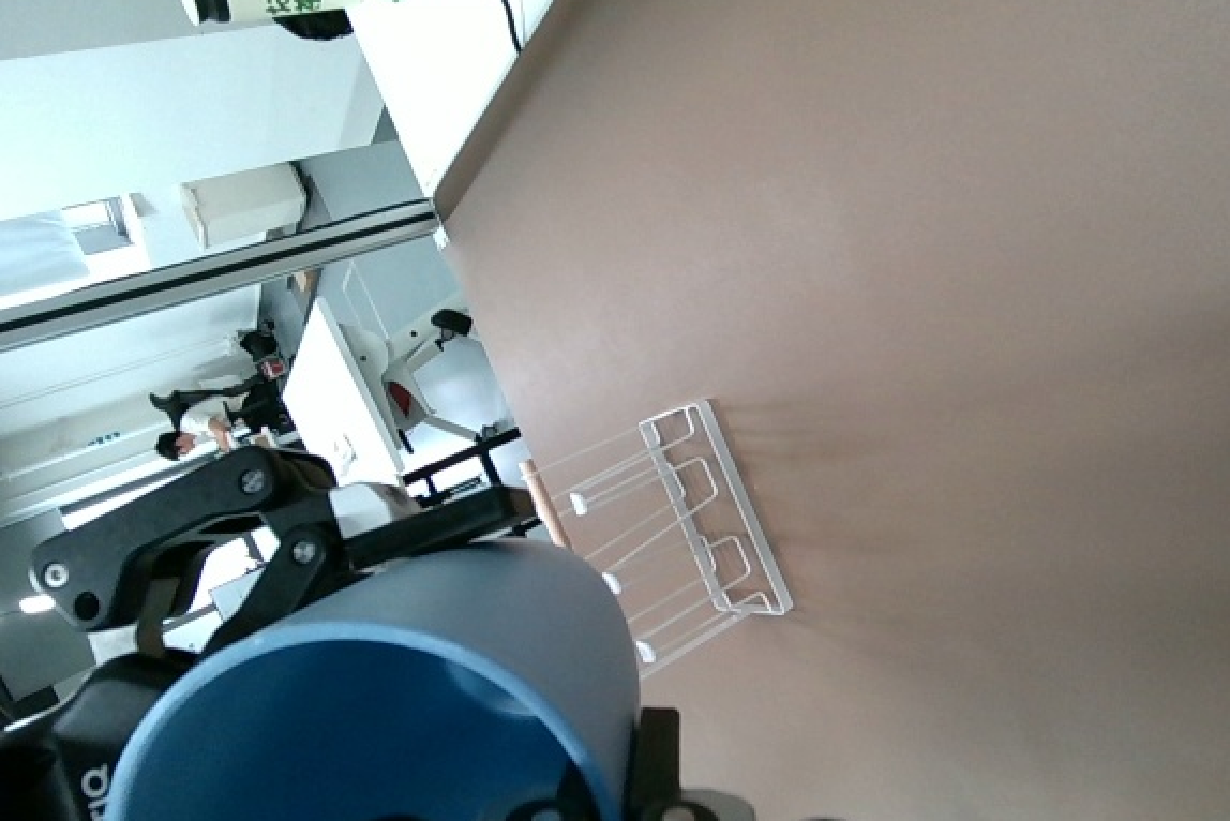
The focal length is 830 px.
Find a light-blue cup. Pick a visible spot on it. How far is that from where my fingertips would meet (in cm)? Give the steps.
Where the fingertips would meet: pixel (636, 757), depth ≈ 16.4 cm
Light-blue cup: pixel (436, 693), depth ≈ 20.6 cm
Ahead = object depth − fingertip depth = 20.6 − 16.4 = 4.2 cm
Right of the fingertips ≈ -5.3 cm
Down from the fingertips ≈ -0.1 cm
Distance = √(ahead² + right² + down²) = √(4.2² + (-5.3)² + (-0.1)²) = 6.8 cm
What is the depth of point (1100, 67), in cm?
40.3
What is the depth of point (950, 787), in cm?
74.4
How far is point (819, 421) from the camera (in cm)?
68.7
